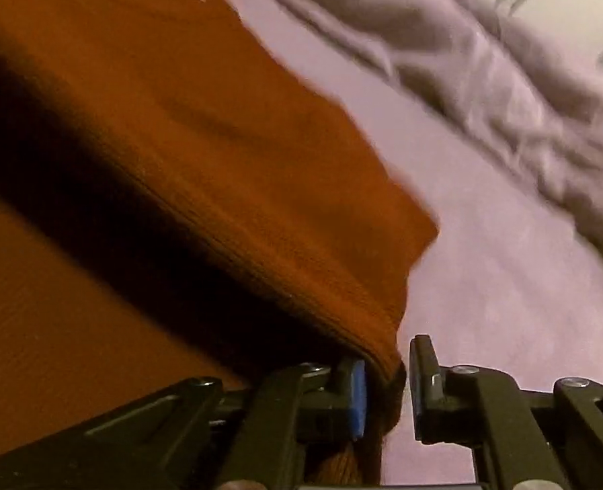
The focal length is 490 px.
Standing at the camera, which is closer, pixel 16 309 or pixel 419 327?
pixel 16 309

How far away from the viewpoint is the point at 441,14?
483 millimetres

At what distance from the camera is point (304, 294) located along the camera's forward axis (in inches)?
4.78

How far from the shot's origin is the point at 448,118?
508 millimetres

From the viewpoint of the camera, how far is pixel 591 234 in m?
0.560

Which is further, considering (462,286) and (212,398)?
(462,286)

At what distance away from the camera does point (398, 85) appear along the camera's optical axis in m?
0.494

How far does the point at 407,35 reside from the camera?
0.486m

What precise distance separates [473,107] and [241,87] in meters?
0.341

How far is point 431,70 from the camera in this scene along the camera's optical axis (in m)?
0.492

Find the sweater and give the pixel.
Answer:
(128,97)

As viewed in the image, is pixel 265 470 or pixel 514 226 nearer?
pixel 265 470

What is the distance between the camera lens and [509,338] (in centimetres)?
26.5

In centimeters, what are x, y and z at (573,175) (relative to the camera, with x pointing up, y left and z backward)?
(8.5, -32.7, -54.3)

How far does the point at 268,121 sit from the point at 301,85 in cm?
6.2

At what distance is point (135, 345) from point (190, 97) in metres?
0.130

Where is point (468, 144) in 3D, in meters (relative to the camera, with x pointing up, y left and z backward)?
(0.106, -0.173, -0.498)

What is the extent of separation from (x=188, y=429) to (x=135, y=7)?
0.234 meters
